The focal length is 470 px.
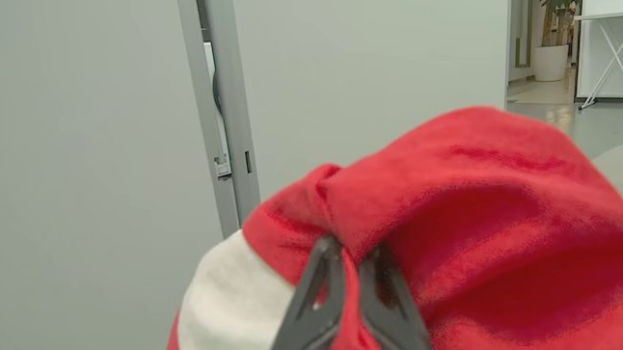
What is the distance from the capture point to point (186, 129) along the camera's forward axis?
68.0 centimetres

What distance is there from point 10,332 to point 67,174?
192 millimetres

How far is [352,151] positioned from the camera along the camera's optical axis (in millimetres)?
928

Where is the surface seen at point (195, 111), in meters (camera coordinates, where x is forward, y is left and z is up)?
(0.688, 0.161, 0.088)

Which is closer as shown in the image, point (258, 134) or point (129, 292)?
point (129, 292)

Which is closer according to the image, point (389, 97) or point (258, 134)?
point (258, 134)

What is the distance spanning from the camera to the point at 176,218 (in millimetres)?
678

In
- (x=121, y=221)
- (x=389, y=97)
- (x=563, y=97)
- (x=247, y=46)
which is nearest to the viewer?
(x=121, y=221)

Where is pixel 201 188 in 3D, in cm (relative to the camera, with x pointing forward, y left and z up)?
(70.2, 15.9, -2.1)

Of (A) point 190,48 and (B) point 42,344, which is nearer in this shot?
(B) point 42,344

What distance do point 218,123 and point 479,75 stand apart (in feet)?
2.66

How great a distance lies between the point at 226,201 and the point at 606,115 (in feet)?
11.29

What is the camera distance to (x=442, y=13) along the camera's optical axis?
3.608 feet

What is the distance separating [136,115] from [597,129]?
3111 mm

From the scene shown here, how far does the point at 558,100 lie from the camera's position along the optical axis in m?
3.94

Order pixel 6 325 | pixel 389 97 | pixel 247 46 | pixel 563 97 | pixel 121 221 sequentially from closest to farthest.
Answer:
1. pixel 6 325
2. pixel 121 221
3. pixel 247 46
4. pixel 389 97
5. pixel 563 97

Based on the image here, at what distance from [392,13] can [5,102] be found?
27.88 inches

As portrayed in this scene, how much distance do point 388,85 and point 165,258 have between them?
1.871 feet

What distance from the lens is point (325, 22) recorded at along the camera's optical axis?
0.84 m

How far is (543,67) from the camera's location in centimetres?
464.0

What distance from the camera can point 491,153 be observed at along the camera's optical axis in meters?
0.09

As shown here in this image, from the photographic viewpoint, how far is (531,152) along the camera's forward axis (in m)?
0.09

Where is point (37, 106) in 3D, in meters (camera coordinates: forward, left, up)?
(0.543, 0.302, 0.075)
